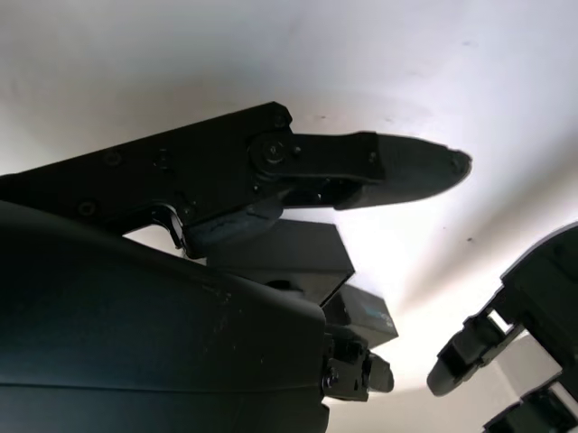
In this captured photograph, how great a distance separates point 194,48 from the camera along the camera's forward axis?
0.128m

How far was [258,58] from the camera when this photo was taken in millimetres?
137

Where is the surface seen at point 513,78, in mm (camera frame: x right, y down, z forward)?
(108, -69, 174)

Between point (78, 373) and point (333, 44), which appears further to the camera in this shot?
point (333, 44)

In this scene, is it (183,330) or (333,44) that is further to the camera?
(333,44)

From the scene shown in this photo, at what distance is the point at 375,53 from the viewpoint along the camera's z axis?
14.8 cm

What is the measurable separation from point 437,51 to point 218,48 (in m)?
0.094

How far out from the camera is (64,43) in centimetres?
11.7

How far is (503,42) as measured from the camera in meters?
0.158

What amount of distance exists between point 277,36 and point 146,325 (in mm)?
115

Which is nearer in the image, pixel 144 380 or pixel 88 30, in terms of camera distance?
pixel 144 380

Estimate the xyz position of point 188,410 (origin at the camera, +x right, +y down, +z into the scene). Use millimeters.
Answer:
(-19, 34, 62)

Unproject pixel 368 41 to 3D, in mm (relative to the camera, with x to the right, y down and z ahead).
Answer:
(29, -71, 143)

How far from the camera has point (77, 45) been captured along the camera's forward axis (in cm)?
11.9

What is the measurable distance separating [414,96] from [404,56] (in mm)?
23

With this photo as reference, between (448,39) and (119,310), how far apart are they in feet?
0.530

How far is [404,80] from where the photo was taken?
161 millimetres

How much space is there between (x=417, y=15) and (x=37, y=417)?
0.165m

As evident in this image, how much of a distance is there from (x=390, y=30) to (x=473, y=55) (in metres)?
0.046

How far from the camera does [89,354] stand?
0.051 meters

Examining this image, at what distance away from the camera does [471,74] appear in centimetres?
16.7
